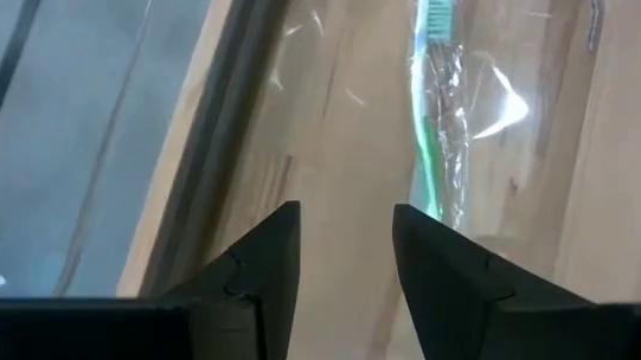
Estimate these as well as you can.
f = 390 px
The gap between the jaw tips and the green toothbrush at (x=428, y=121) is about 0.094 meters.
